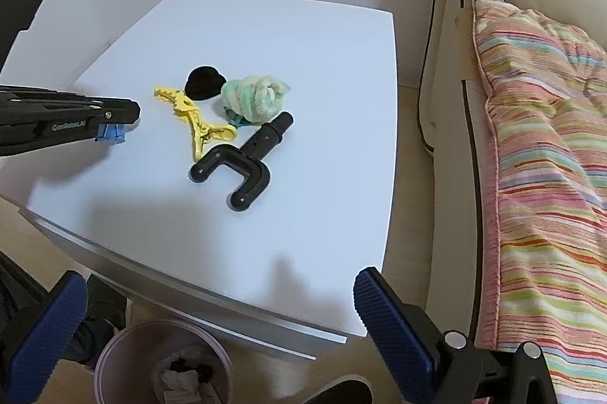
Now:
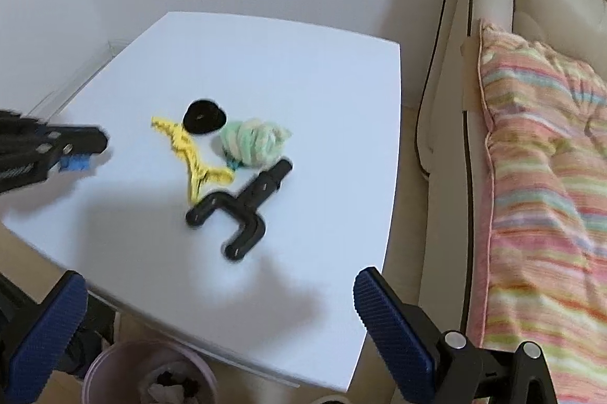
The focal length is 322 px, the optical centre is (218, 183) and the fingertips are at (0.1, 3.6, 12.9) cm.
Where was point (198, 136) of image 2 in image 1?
[200, 101]
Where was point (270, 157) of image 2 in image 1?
[271, 110]
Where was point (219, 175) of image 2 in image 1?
[222, 132]
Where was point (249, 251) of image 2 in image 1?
[254, 199]
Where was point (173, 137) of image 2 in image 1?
[176, 102]
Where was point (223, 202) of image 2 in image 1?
[227, 155]
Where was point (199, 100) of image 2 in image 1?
[200, 67]
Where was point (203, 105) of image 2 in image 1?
[203, 72]
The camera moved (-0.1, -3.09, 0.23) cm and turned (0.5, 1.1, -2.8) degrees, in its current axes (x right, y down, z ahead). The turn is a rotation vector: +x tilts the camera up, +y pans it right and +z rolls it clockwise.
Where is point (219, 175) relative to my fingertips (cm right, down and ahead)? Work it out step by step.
Match in image 1: (222, 132)
Lens distortion: small
With the camera's turn undone = (222, 132) rotated by (-0.5, -1.1, 2.8) degrees = (218, 135)
Disparity in y = 135 − 175 = -40 px
Pixels from centre = 135 − 183 = -48 px
Depth = (focal length × move down − pixels from centre × move ahead) ÷ disparity = (322 × (-3.09) − (-48) × 0.23) ÷ (-40) = (-994.98 − (-11.04)) ÷ (-40) = -983.94 ÷ (-40) = 24.6 cm
Right of the camera = (x − centre x) × depth ÷ focal length = (219 − 218) × 24.6 ÷ 322 = 0.1 cm
Down from the camera = (y − centre y) × depth ÷ focal length = (175 − 183) × 24.6 ÷ 322 = -0.6 cm
From the fingertips = (right, down, depth) − fingertips = (0.1, -0.6, 24.6) − (0.1, 3.6, 12.9) = (0.0, -4.2, 11.7) cm
Between the fingers? no
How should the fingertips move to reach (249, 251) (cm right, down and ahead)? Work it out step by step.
Match in image 1: (254, 199)
Lens distortion: small
With the camera's turn undone = (254, 199) rotated by (-0.5, -1.1, 2.8) degrees = (247, 203)
Disparity in y = 203 − 251 = -48 px
Pixels from centre = 203 − 183 = 20 px
Depth = (focal length × move down − pixels from centre × move ahead) ÷ disparity = (322 × (-3.09) − 20 × 0.23) ÷ (-48) = (-994.98 − 4.6) ÷ (-48) = -999.58 ÷ (-48) = 20.8 cm
Right of the camera = (x − centre x) × depth ÷ focal length = (249 − 218) × 20.8 ÷ 322 = 2.0 cm
Down from the camera = (y − centre y) × depth ÷ focal length = (251 − 183) × 20.8 ÷ 322 = 4.4 cm
From the fingertips = (right, down, depth) − fingertips = (2.0, 4.4, 20.8) − (0.1, 3.6, 12.9) = (1.9, 0.8, 7.9) cm
Between the fingers? no
